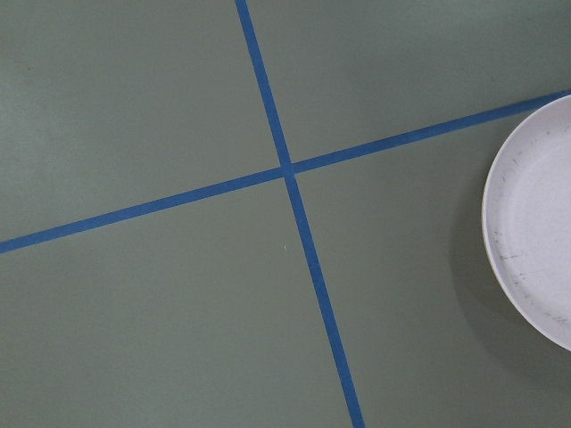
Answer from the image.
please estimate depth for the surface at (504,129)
38.1 centimeters
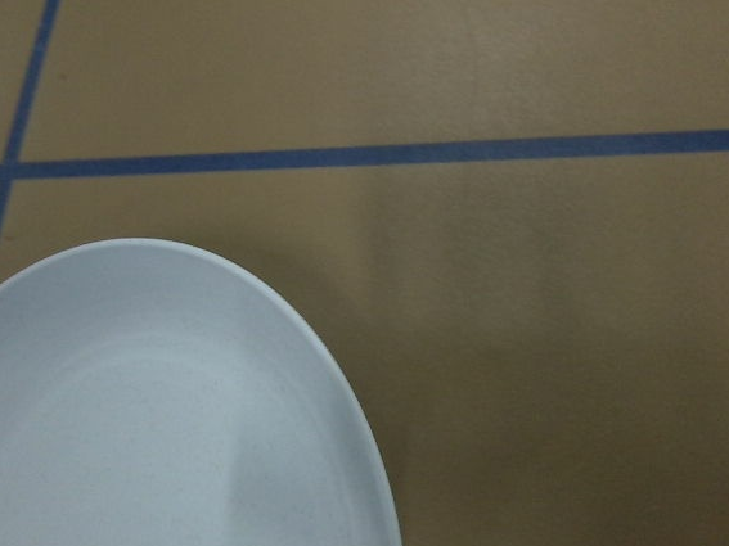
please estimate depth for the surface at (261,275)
26.6 centimeters
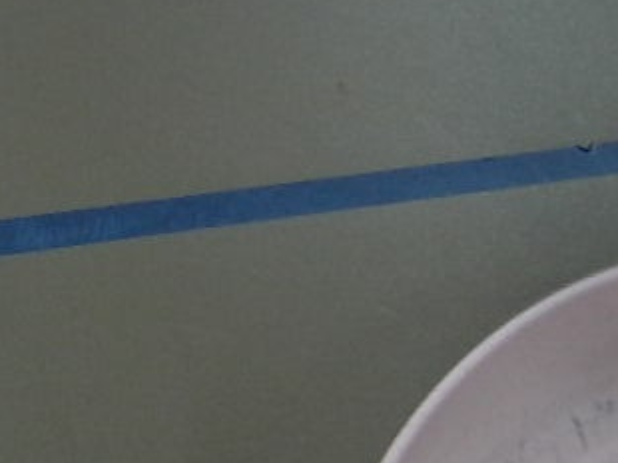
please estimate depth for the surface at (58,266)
21.7 centimeters
